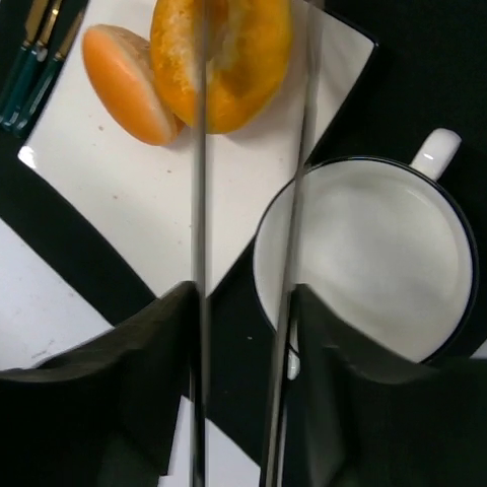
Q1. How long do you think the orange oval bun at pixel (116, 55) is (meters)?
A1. 0.075 metres.

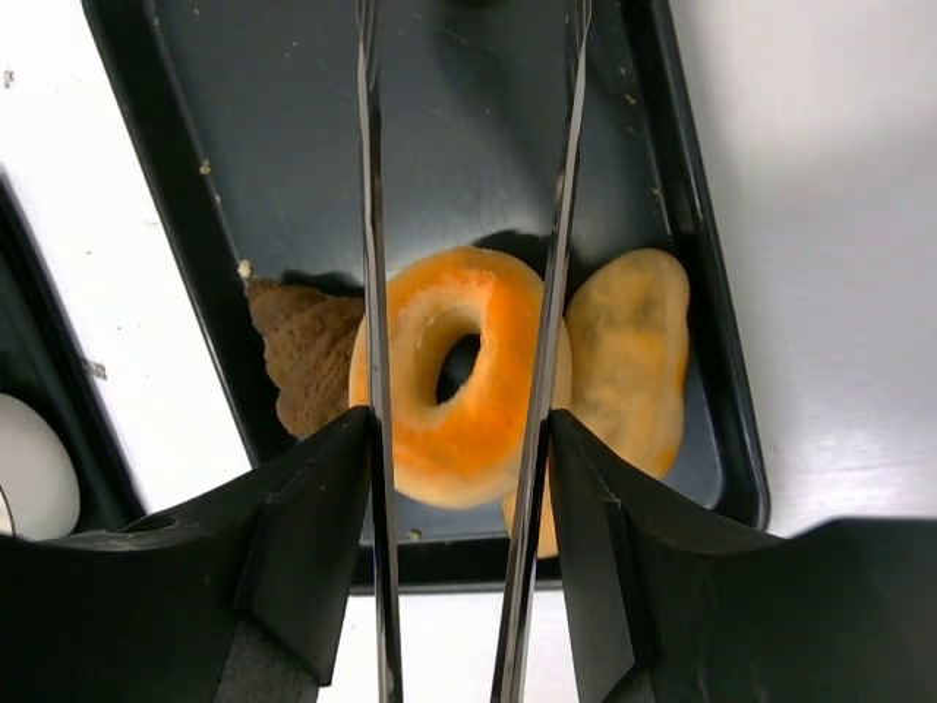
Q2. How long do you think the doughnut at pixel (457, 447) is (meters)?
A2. 0.095 metres.

